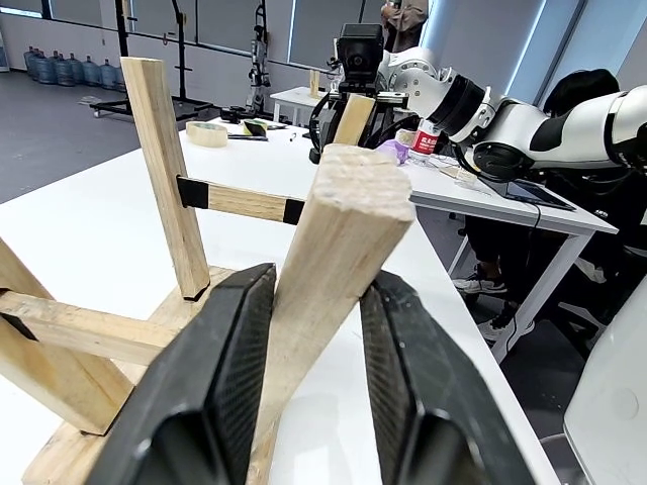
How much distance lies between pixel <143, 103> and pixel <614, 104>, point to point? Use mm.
Roughly 409 mm.
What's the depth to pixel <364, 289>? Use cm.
It's about 8.9 cm away.
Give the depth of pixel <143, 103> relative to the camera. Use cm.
I'd say 17.9 cm.
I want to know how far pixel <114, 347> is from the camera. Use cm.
I'd say 14.0 cm.
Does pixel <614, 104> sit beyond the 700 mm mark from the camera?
no
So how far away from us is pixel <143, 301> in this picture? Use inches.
Close to 13.1 in.
